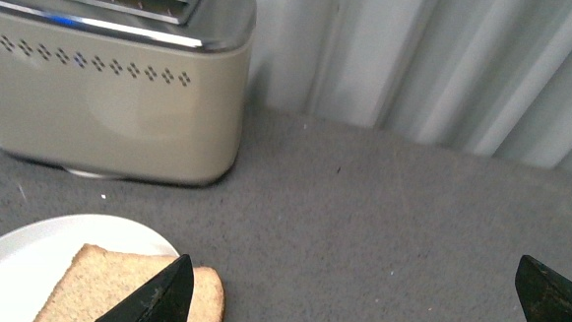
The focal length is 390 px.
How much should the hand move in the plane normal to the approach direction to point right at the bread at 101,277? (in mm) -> The gripper should go 186 millimeters left and 163 millimeters down.
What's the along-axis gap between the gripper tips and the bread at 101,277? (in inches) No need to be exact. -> Looks like 6 inches.
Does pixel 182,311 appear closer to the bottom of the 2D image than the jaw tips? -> Yes.
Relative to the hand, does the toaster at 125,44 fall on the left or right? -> Pretty sure it's left.
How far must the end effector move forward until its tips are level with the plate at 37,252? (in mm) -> About 185 millimeters.
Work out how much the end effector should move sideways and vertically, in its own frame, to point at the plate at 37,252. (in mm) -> The in-plane displacement from the gripper axis to the plate at 37,252 amounts to 252 millimeters left and 157 millimeters down.
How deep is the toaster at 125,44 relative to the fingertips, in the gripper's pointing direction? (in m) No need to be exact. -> Roughly 0.24 meters ahead of the tips.
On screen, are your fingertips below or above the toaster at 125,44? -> In the photo, the fingertips are below the toaster at 125,44.
